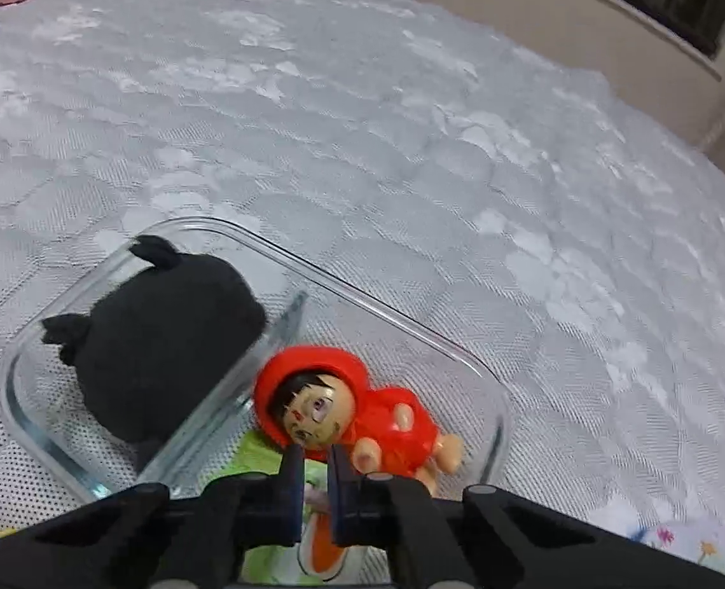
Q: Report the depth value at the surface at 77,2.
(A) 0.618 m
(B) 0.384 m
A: A
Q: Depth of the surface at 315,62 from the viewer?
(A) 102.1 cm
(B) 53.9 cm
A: B
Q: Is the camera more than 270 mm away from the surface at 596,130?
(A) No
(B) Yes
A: B
